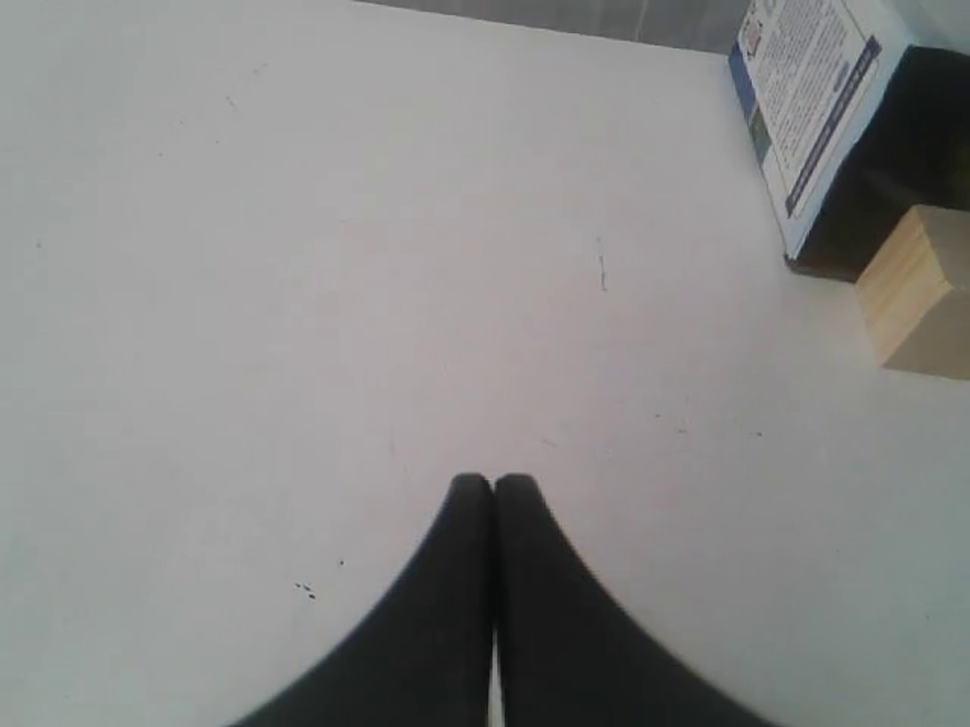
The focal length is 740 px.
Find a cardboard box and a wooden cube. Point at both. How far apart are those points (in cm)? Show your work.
Cardboard box: at (854, 87), depth ≈ 38.2 cm
Wooden cube: at (914, 287), depth ≈ 37.6 cm
Difference across the image ≈ 10.5 cm
Depth difference = 38.2 − 37.6 = 0.6 cm
Distance = √(difference across the image² + depth difference²) = √(10.5² + 0.6²) = 10.5 cm
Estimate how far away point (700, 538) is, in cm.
31.9
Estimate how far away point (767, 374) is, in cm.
39.0
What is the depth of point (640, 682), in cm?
6.5
